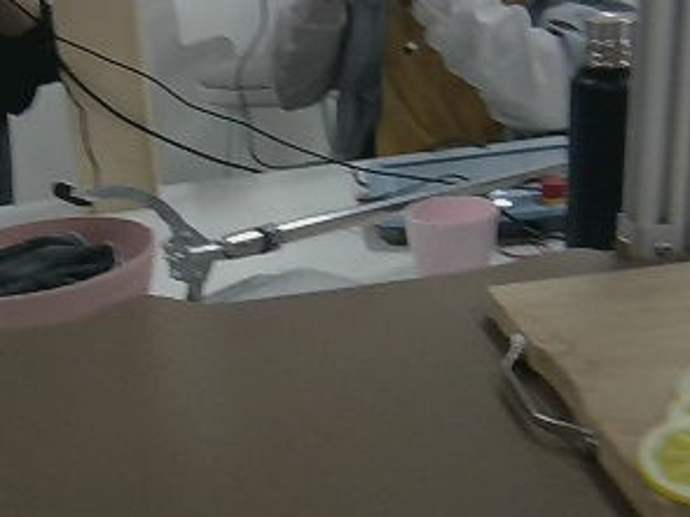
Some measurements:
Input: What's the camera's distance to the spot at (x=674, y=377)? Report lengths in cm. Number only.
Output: 53.9
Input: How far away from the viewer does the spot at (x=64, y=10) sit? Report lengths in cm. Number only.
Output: 120.7
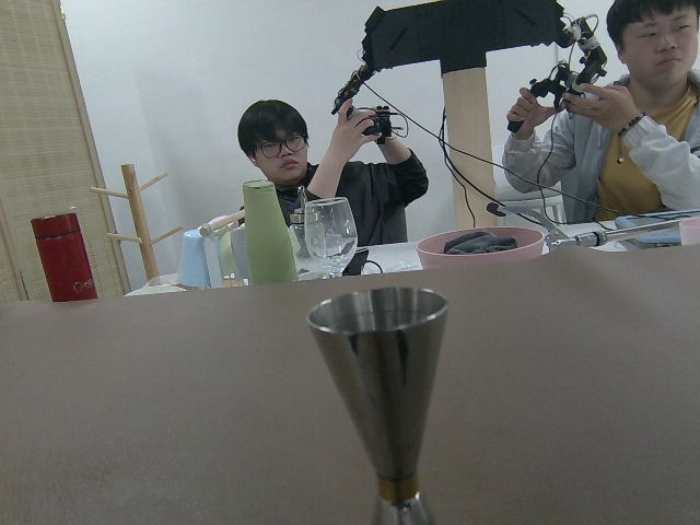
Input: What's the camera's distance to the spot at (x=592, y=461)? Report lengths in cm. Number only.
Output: 25.6
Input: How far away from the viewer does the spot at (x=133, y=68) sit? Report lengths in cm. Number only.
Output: 248.5
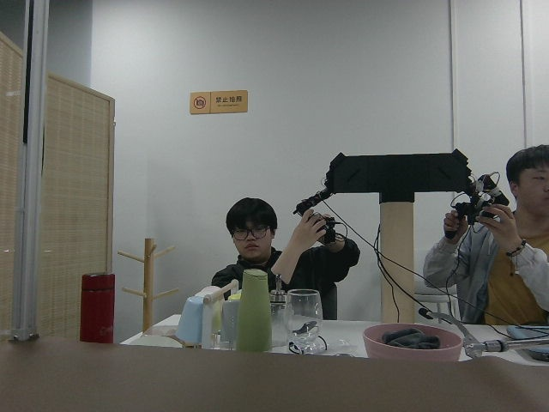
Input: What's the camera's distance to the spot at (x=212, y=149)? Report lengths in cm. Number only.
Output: 266.7
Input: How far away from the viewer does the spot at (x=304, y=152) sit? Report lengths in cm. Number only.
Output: 259.3
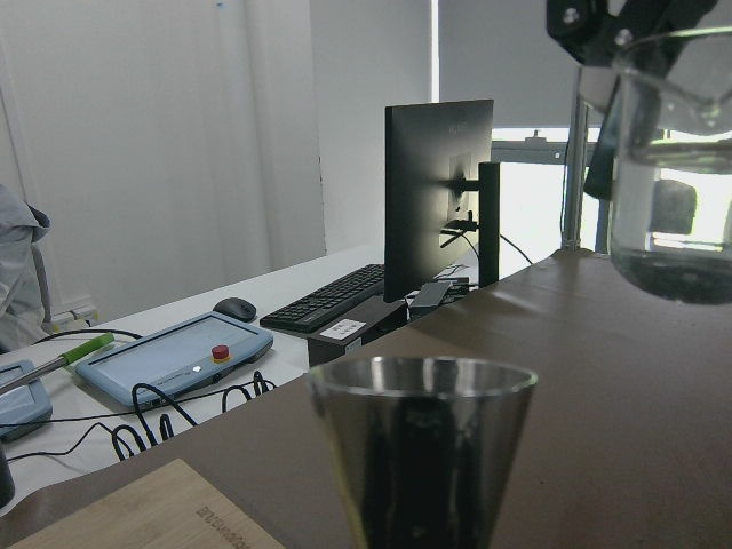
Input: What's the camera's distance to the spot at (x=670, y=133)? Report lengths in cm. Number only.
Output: 13.9
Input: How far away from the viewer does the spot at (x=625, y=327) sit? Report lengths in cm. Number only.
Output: 83.7
